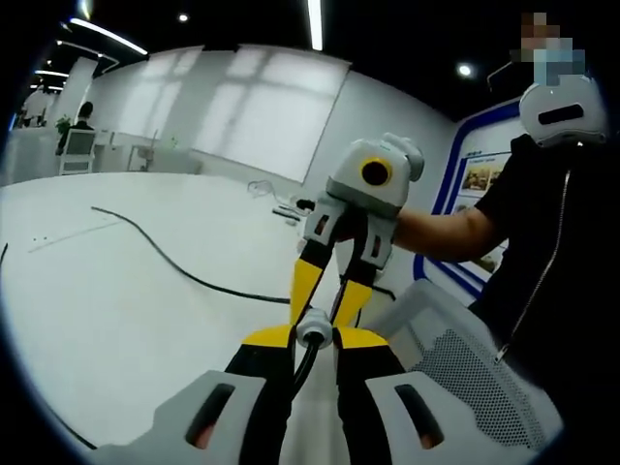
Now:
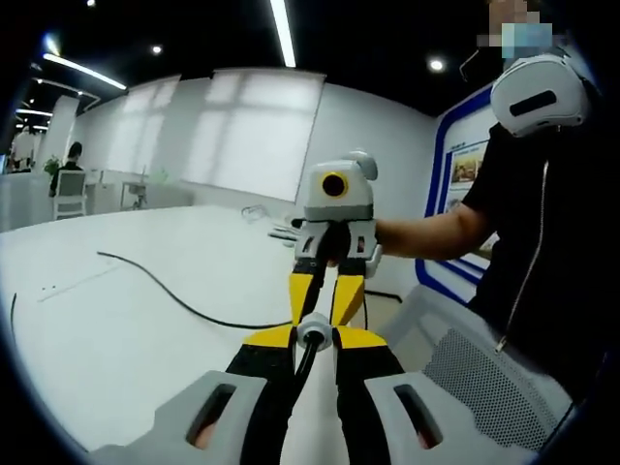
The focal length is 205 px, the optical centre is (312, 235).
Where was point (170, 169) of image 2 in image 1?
[182, 137]
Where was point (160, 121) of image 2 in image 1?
[177, 89]
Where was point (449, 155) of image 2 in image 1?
[464, 161]
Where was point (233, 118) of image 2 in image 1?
[252, 94]
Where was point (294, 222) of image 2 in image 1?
[299, 203]
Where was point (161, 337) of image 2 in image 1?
[145, 297]
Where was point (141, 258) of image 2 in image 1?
[140, 217]
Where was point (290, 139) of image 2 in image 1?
[306, 121]
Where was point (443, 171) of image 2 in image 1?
[455, 176]
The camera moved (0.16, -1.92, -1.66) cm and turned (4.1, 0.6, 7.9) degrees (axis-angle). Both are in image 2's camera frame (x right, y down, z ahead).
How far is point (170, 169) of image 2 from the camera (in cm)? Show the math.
Match in image 1: (182, 137)
Lens distortion: too large to triangulate
Estimated depth ≈ 253.5 cm
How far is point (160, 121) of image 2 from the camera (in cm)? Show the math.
Match in image 1: (177, 89)
Lens distortion: too large to triangulate
Estimated depth ≈ 234.6 cm
